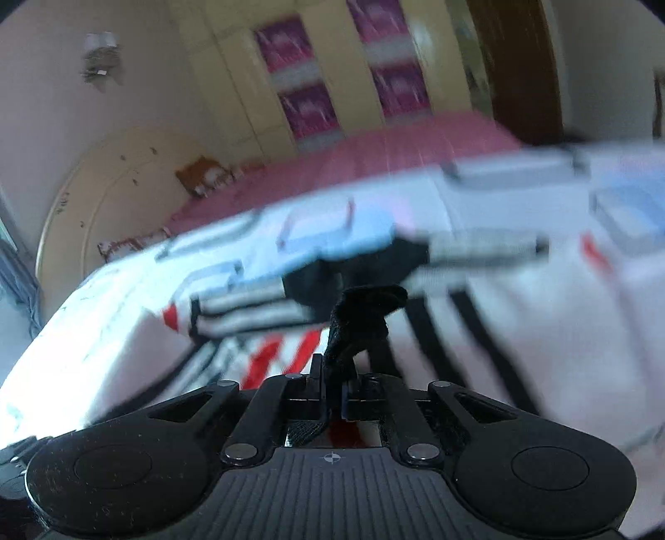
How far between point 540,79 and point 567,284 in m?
3.199

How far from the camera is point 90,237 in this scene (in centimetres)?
104.8

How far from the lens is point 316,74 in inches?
76.18

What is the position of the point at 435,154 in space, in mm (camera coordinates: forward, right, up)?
(1151, 420, 549)

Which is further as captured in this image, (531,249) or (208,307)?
(208,307)

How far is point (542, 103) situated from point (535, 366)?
3.292 metres

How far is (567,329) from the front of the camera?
17.4 centimetres

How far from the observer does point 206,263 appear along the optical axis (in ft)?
1.482

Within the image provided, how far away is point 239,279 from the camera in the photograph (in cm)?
37.9

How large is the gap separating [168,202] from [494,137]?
174.3 cm

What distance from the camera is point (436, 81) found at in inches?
74.43

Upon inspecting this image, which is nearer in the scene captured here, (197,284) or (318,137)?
(197,284)

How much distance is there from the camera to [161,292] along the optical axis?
42.9cm

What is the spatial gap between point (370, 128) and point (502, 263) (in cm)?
228.9

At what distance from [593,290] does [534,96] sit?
3.155m

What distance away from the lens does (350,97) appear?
2.043 meters

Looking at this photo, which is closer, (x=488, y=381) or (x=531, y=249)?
(x=488, y=381)

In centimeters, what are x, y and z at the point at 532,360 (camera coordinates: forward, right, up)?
(17.0, 13.0, -4.8)

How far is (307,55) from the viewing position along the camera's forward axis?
1.837 meters

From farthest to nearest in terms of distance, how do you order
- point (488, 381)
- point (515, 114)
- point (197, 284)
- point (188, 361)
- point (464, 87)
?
1. point (515, 114)
2. point (464, 87)
3. point (197, 284)
4. point (188, 361)
5. point (488, 381)

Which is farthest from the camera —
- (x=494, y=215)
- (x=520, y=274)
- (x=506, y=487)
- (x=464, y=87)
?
(x=464, y=87)

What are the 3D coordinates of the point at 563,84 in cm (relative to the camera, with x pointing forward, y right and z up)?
(189.1, 223.7, 197.7)

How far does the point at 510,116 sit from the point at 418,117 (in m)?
1.077
